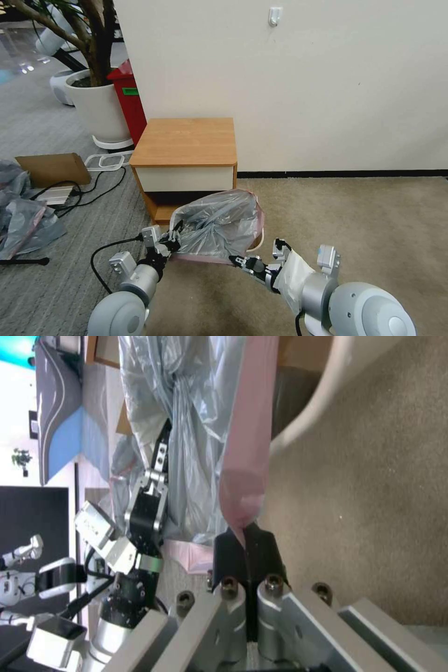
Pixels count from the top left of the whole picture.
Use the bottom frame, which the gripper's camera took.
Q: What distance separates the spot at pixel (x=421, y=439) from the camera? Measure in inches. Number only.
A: 13.9
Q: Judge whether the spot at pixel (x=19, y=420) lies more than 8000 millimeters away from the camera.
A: no
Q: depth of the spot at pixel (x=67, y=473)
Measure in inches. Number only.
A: 223.6
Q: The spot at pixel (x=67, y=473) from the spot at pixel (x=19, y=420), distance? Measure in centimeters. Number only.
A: 126.5
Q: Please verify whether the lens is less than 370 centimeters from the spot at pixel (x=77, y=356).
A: no
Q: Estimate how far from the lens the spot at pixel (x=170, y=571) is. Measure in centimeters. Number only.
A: 115.3
